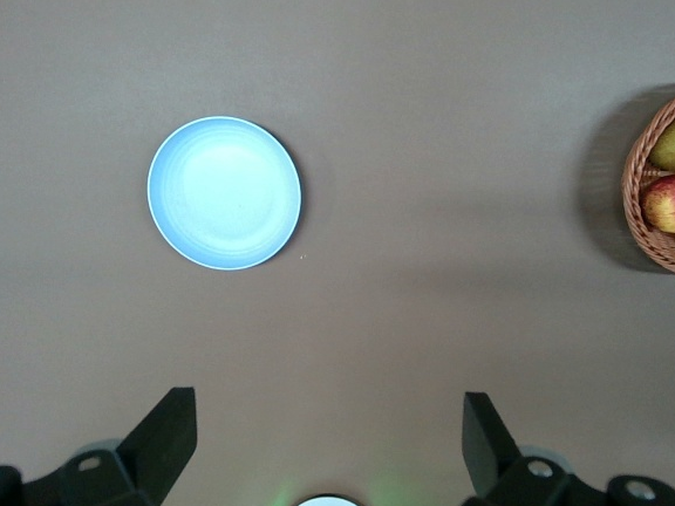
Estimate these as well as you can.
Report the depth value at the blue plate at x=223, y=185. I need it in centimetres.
~60.3 centimetres

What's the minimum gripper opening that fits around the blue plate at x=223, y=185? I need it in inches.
~7.8 inches

